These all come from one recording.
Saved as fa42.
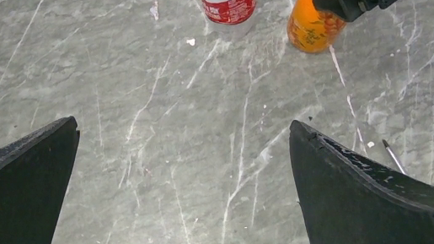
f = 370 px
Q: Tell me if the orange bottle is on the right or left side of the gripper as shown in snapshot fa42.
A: right
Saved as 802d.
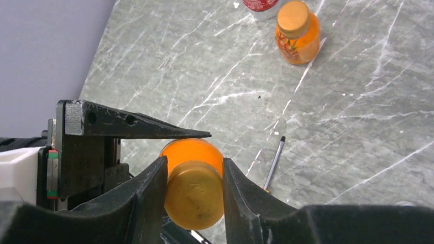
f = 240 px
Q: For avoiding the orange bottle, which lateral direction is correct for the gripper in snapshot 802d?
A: left
